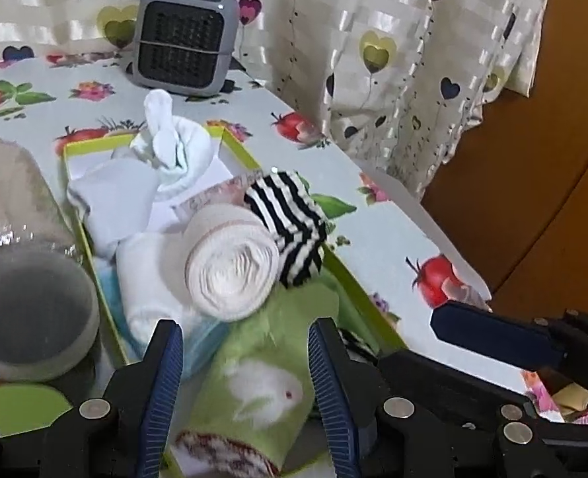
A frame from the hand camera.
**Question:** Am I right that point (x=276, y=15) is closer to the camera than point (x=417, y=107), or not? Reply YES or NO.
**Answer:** YES

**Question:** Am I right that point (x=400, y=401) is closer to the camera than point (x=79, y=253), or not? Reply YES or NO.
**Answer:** YES

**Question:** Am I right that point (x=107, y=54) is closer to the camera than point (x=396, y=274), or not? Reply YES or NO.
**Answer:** NO

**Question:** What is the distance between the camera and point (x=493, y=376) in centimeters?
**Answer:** 29 centimeters

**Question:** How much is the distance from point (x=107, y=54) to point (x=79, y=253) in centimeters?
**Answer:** 43 centimeters

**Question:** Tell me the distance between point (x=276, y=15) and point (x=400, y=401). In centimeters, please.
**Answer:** 64 centimeters

